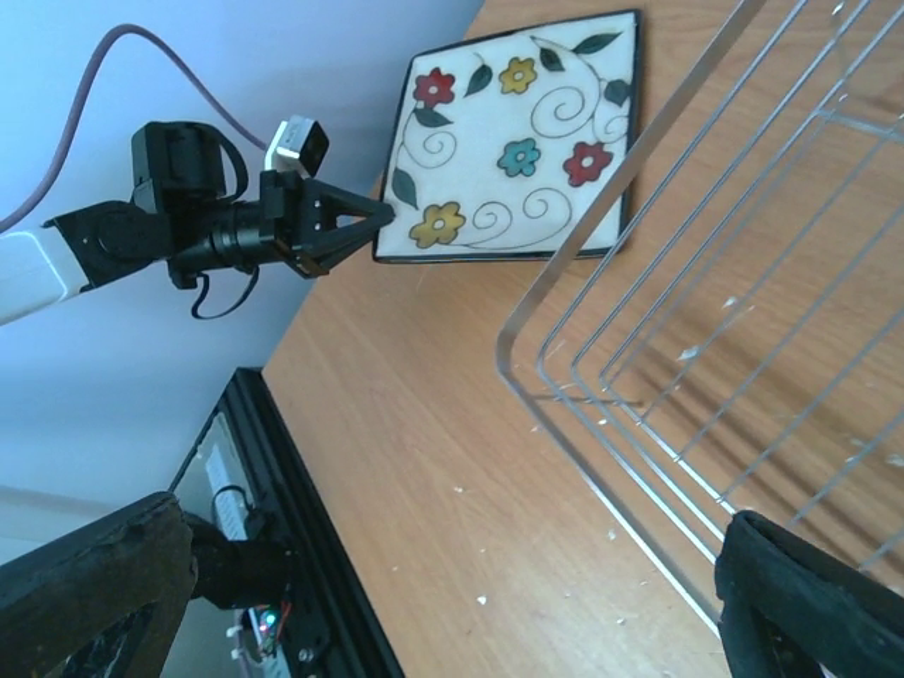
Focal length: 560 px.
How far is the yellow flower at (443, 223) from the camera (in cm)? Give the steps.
Real span ~ 5.0 cm
Opposite edges: (411, 229), (466, 219)
Span in the image = sqrt((466 - 411)**2 + (229 - 219)**2) = 56 px
Distance from the camera = focal length * real span / span in the image = 560 * 5.0 / 56 = 50.0 cm
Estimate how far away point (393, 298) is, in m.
0.56
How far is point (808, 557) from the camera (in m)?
0.07
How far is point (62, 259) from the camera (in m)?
0.39
